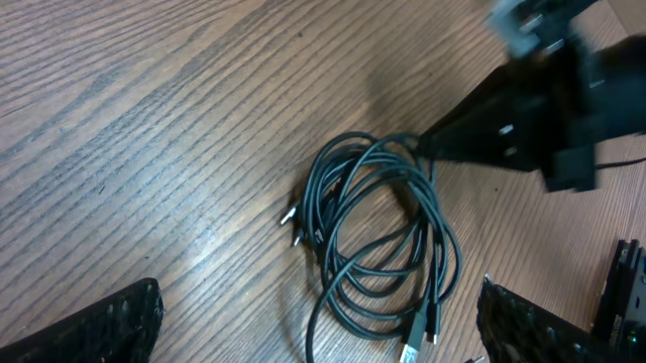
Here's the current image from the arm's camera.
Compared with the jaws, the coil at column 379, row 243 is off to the right.
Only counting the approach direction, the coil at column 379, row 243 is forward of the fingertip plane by 14.1 cm.
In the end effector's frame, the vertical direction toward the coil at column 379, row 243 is down.
